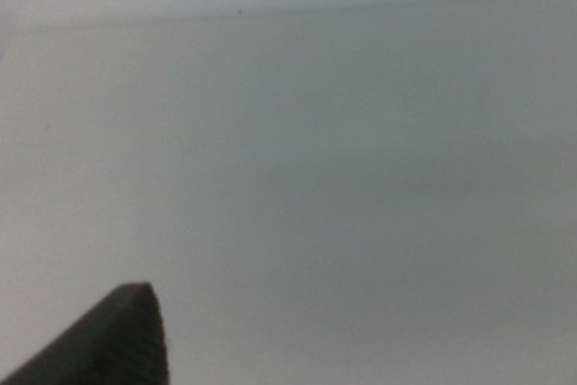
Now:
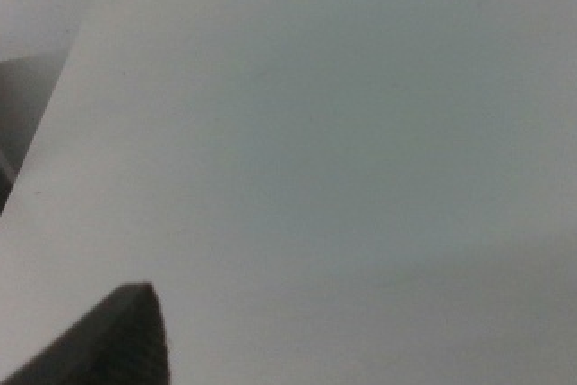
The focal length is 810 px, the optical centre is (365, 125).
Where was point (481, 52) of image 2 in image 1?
[401, 158]
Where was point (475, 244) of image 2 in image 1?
[380, 380]
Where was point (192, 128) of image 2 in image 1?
[117, 205]
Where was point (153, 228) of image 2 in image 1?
hidden
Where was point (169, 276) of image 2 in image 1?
hidden
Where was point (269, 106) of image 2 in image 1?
[195, 190]
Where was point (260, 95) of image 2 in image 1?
[187, 176]
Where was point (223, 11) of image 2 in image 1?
[152, 62]
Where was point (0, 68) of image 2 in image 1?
out of view
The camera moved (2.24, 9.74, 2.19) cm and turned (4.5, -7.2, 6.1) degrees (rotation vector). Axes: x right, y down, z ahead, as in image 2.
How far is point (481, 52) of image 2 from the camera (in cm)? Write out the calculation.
Match in image 1: (401, 158)
Lens distortion: small
Without the rotation = (401, 158) rotated by (-4.5, 7.2, -6.1) degrees = (511, 213)
Disparity in y = 213 - 52 = 161 px
Pixels from centre = 213 - 125 = 88 px
Depth = (focal length * move down - pixels from centre * move ahead) / disparity = (810 * 9.74 - 88 * 2.19) / 161 = (7889.4 - 192.72) / 161 = 7696.68 / 161 = 47.8 cm
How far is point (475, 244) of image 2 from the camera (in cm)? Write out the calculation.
Match in image 1: (380, 380)
Lens distortion: small
Without the rotation = (380, 380) rotated by (-4.5, 7.2, -6.1) degrees = (516, 447)
Disparity in y = 447 - 244 = 203 px
Pixels from centre = 447 - 125 = 322 px
Depth = (focal length * move down - pixels from centre * move ahead) / disparity = (810 * 9.74 - 322 * 2.19) / 203 = (7889.4 - 705.18) / 203 = 7184.22 / 203 = 35.4 cm
